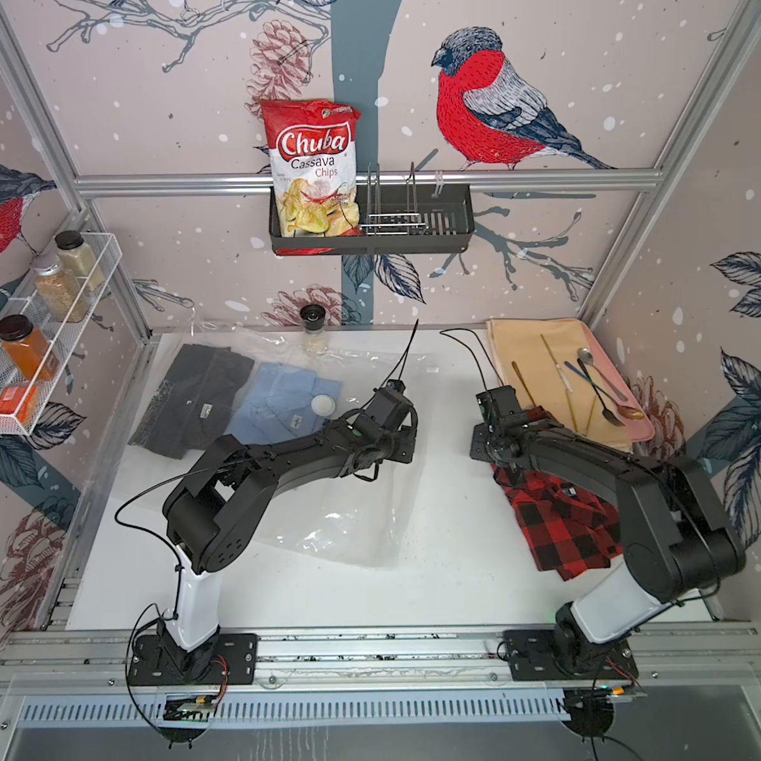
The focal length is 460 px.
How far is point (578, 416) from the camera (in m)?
1.04
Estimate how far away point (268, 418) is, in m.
1.02
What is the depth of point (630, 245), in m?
1.05
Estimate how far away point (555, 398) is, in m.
1.08
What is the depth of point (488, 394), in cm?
77.2
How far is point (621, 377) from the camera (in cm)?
110.9
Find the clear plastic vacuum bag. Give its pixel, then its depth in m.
(266, 386), 1.053 m
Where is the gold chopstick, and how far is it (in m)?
(569, 389), 1.093 m
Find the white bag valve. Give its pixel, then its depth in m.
(321, 404), 1.043 m
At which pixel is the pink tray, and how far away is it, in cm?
(630, 415), 103.5 cm
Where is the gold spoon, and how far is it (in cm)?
(515, 370), 114.0 cm
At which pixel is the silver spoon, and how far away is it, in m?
(585, 356), 1.157 m
